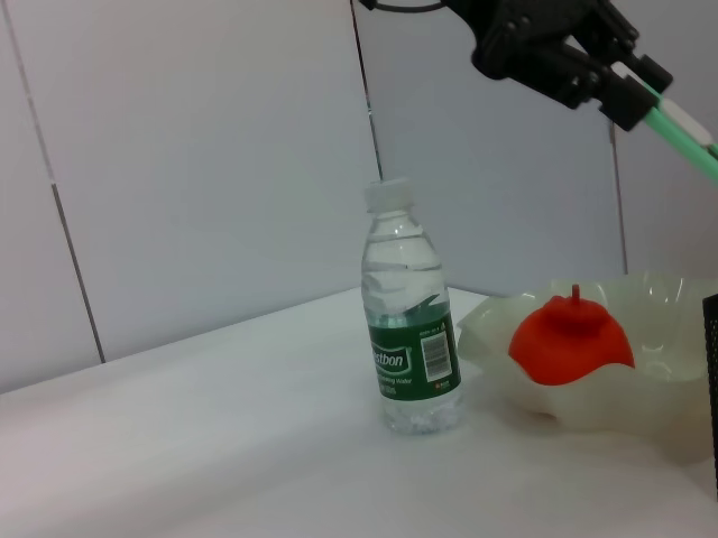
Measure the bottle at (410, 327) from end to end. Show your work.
True size: about 17.2 cm
Edges: (385, 182), (429, 431)
Apparent size = sqrt((429 - 385)^2 + (431 - 182)^2) = 253 px
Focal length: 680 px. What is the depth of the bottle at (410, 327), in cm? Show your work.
Distance from the camera = focal length * true size / apparent size = 680 * 17.2 / 253 = 46.2 cm
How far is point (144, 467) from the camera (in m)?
0.498
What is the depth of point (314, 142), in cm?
86.7
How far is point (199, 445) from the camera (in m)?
0.519
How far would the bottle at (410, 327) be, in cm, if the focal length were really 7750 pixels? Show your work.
Distance from the camera = focal length * true size / apparent size = 7750 * 17.2 / 253 = 526.9 cm
